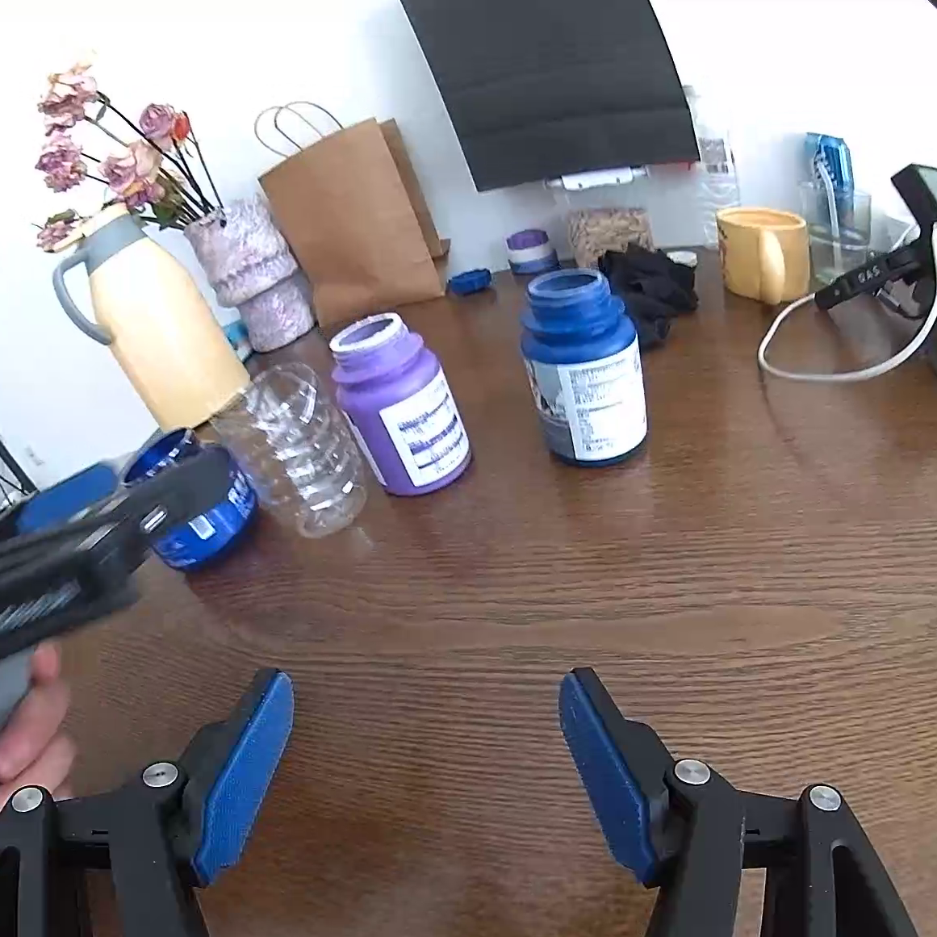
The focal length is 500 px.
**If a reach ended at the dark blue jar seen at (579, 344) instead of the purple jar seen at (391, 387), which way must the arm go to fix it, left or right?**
left

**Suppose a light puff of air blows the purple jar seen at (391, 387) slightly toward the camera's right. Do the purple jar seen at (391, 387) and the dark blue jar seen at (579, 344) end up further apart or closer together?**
closer together

